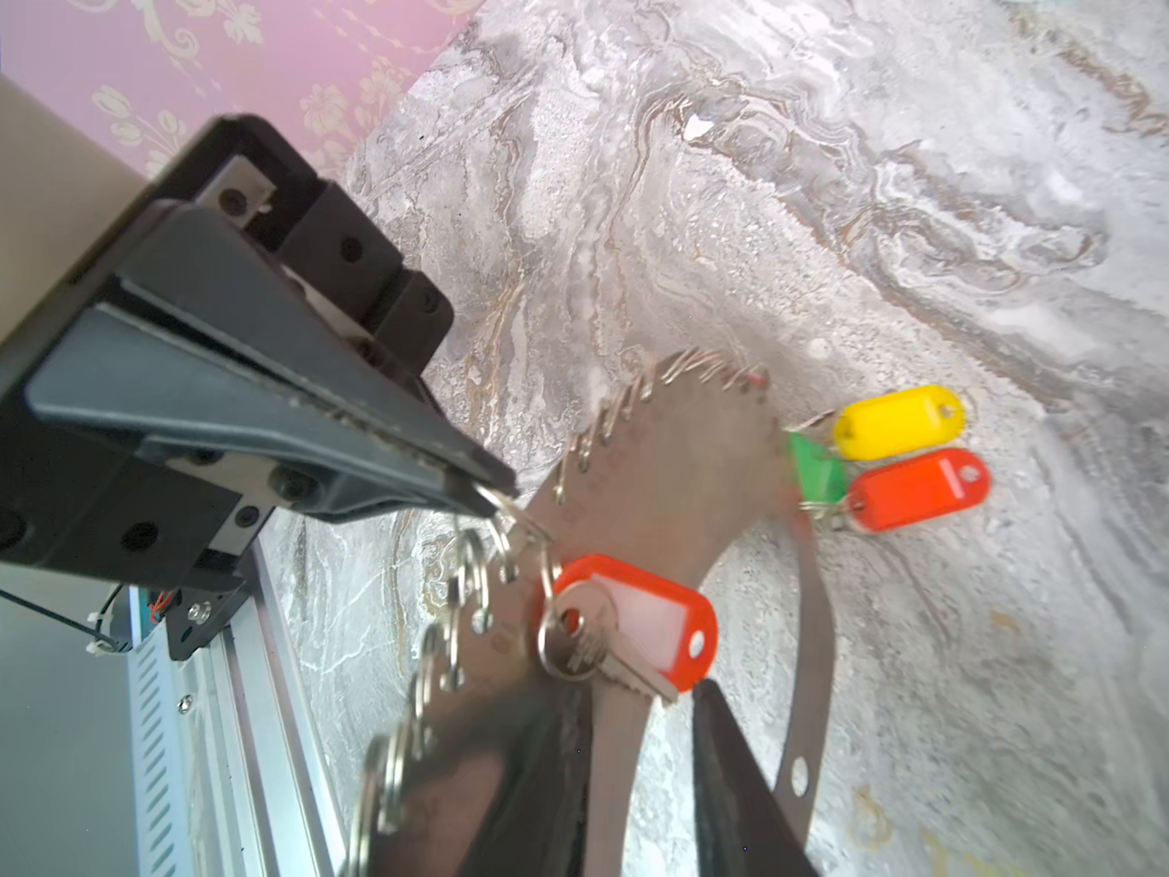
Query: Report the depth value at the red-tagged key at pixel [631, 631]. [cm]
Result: 9.8cm.
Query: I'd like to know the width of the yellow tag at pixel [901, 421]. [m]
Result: 0.022m.
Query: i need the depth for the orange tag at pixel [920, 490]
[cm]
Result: 17.6cm.
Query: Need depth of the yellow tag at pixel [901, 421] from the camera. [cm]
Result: 18.3cm.
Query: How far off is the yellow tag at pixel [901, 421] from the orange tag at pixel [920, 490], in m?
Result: 0.024m.
